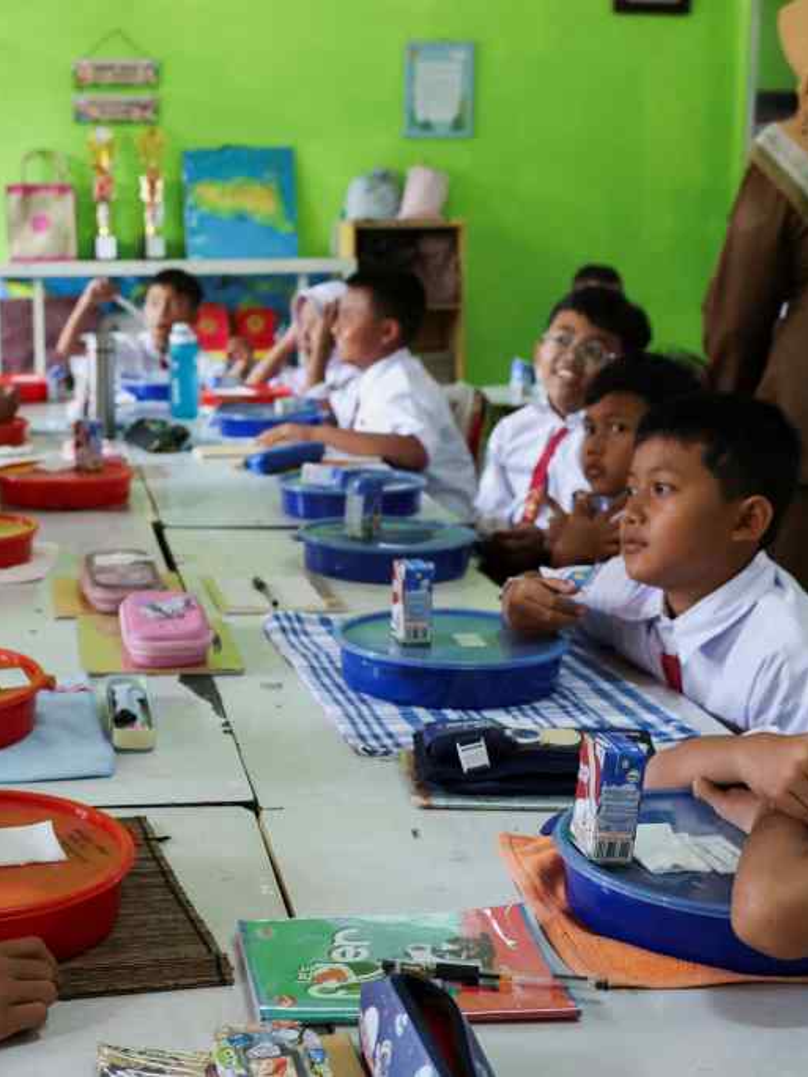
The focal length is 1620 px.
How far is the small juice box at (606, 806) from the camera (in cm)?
133.8
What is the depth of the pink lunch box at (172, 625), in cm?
221.5
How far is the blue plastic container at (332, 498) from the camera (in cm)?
337.1
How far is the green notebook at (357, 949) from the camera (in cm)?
128.6
